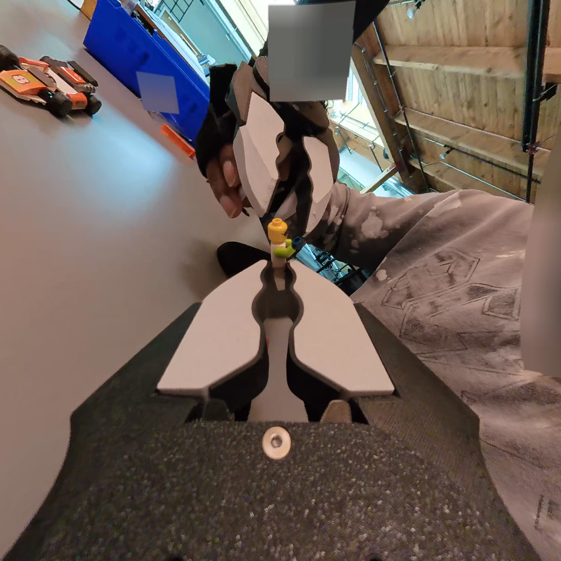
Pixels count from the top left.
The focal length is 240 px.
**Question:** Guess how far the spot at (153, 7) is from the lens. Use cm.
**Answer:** 409.4 centimeters

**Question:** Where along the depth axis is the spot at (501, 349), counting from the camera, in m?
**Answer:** 0.220 meters

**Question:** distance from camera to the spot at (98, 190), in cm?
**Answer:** 21.8 centimeters

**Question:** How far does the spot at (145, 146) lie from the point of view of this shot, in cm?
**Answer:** 36.1 centimeters

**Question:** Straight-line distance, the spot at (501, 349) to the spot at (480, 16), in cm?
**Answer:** 441.3 centimeters

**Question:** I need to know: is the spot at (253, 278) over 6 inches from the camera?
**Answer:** no

